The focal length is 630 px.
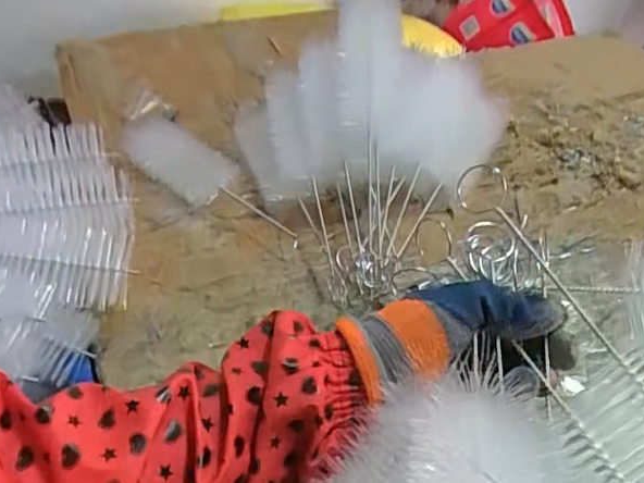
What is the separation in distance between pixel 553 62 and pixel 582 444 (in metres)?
0.631

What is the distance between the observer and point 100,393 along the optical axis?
0.315 meters

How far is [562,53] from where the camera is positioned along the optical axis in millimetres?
828

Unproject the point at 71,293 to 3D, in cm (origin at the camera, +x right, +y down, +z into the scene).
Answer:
(-20.6, 4.3, 53.6)

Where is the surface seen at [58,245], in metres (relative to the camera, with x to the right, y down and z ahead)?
(-0.216, 0.003, 0.536)

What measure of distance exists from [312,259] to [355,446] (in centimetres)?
30.3

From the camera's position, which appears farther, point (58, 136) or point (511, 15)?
point (511, 15)

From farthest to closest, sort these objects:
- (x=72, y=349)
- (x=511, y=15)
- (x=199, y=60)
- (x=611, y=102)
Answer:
(x=511, y=15), (x=199, y=60), (x=611, y=102), (x=72, y=349)

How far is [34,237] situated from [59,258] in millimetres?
28

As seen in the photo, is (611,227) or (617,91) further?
(617,91)

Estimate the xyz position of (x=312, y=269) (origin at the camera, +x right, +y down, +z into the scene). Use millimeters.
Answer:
(-8, 26, 598)

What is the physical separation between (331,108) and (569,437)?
426mm

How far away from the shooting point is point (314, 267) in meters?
0.600

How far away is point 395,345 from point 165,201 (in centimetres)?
41.9

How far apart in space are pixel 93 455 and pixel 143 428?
2.3 cm

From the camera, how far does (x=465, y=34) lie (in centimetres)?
143.4

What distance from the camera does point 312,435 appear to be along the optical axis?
0.310 metres

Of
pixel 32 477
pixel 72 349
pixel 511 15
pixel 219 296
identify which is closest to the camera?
pixel 32 477

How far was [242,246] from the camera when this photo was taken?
24.76 inches

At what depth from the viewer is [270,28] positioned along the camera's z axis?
1011mm

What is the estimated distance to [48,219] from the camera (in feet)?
1.798

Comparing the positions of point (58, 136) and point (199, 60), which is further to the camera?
point (199, 60)

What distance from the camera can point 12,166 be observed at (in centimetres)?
54.2
